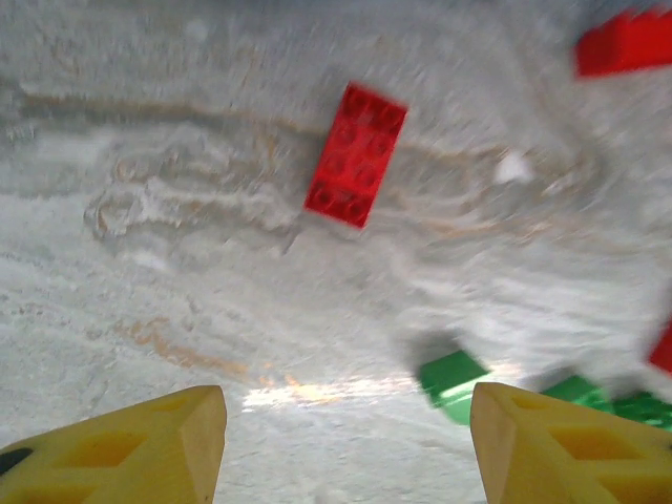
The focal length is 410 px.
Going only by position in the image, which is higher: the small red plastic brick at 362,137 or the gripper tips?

The small red plastic brick at 362,137

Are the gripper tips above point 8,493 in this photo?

Yes

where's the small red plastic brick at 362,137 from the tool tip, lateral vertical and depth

Right: 1 cm, up: 4 cm, forward: 13 cm

